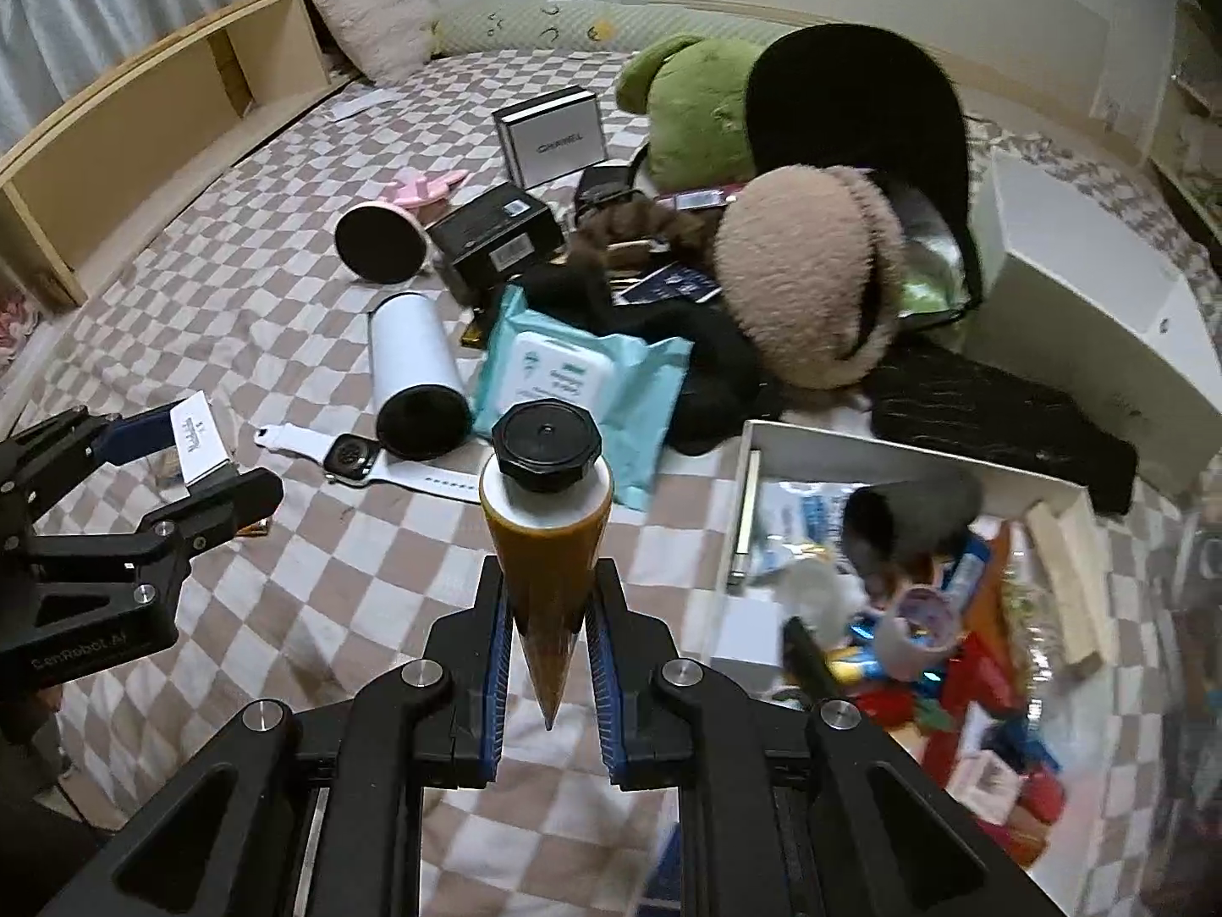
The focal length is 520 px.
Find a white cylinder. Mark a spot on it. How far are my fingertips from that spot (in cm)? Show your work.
Where the fingertips would meet: pixel (554, 584), depth ≈ 12.9 cm
White cylinder: pixel (420, 402), depth ≈ 35.3 cm
Ahead = object depth − fingertip depth = 35.3 − 12.9 = 22.4 cm
Right of the fingertips ≈ -9.1 cm
Down from the fingertips ≈ -6.2 cm
Total distance = √(ahead² + right² + down²) = √(22.4² + (-9.1)² + (-6.2)²) = 25.0 cm
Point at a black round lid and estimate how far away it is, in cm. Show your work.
Position in the image: (547, 444)
Opposite edges: (500, 467), (592, 420)
Size in pixels = √((592 − 500)² + (467 − 420)²) = 103 px
Physical size ≈ 1.4 cm
Depth = focal length × physical size ÷ size in pixels = 520 × 1.4 ÷ 103 = 7.1 cm
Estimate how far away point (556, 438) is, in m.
0.070
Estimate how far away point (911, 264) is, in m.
0.348
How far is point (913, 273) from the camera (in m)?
0.344
